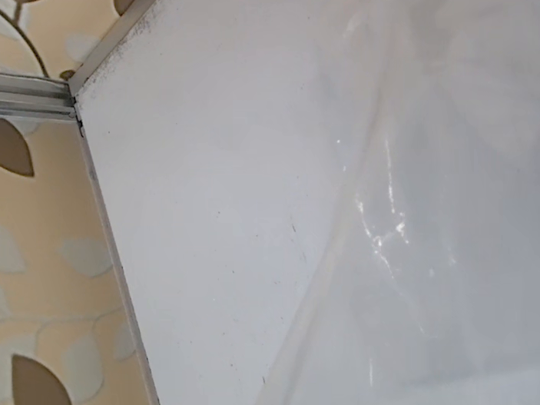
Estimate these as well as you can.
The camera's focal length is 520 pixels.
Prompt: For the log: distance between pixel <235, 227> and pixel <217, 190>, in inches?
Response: They're about 1.4 inches apart.

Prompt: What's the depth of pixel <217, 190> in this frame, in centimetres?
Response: Close to 45.3 centimetres.

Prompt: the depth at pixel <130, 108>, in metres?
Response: Approximately 0.527 metres.

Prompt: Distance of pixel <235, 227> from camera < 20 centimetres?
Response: No.

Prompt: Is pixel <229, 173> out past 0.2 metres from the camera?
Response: Yes.

